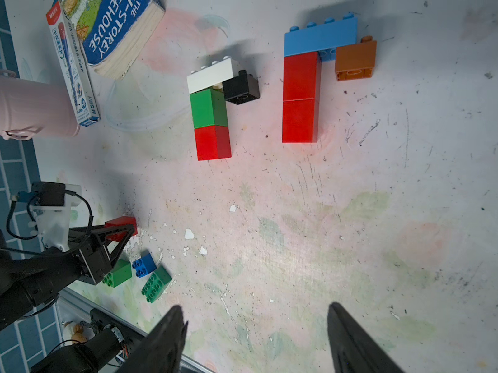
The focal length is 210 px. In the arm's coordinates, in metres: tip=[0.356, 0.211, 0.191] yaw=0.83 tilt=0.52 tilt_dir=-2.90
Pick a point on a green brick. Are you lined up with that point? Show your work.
Green brick: at (209, 109)
Going straight down, the gripper lands at: (315, 211)
Error right in the image ≈ -0.128 m
Error up in the image ≈ 0.113 m
Image right, in the arm's axes = (cos(yaw), sin(yaw)) = (cos(0.83), sin(0.83)) = (0.675, 0.738)
Image up, in the arm's axes = (-sin(yaw), cos(yaw)) = (-0.738, 0.675)
Move = error right · image right + error up · image up = -0.128 · (0.675, 0.738) + 0.113 · (-0.738, 0.675) = (-0.170, -0.018) m
Target = tip + move = (0.356, 0.211) + (-0.170, -0.018) = (0.186, 0.193) m
Length of the move = √((-0.170)² + (-0.018)²) = 0.171 m
Lined up (within 0.02 m)? 0.171 ≥ 0.02, so no
